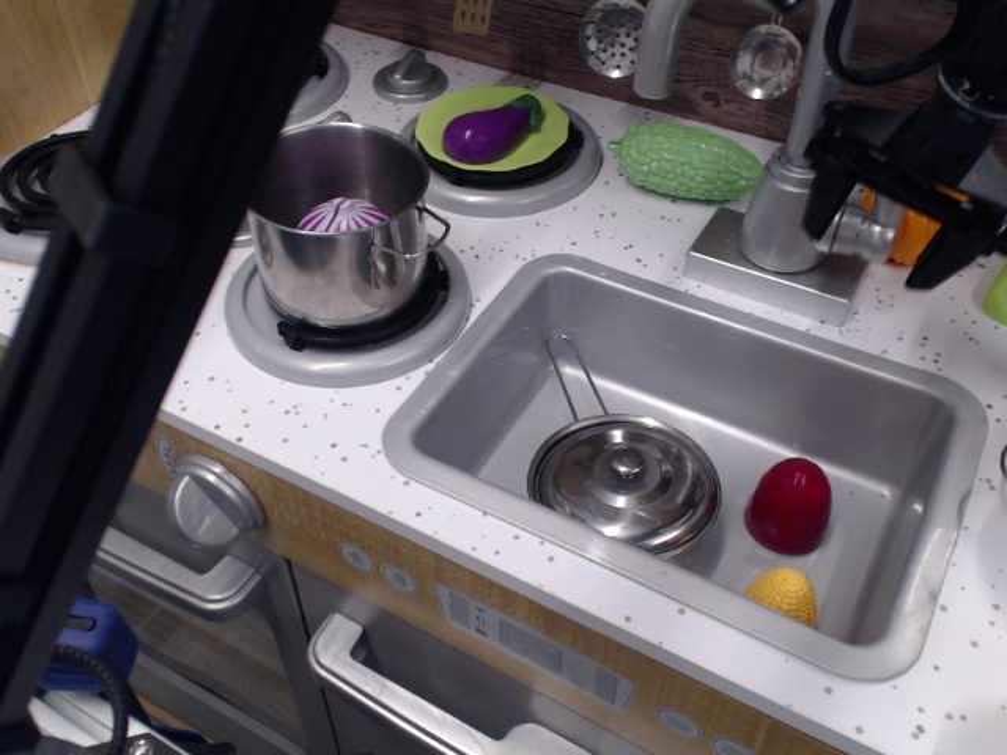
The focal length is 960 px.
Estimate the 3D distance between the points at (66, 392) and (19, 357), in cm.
1.5
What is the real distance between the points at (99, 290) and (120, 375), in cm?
1.8
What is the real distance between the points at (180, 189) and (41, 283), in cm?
3.3
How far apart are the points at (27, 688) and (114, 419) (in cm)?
6.5
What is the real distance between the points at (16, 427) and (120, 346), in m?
0.024
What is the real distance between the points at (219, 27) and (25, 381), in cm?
6.9
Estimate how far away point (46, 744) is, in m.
0.268
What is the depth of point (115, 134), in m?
0.151
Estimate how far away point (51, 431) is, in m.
0.161
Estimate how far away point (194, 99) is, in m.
0.145
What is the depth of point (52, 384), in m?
0.158
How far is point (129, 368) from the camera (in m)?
0.164
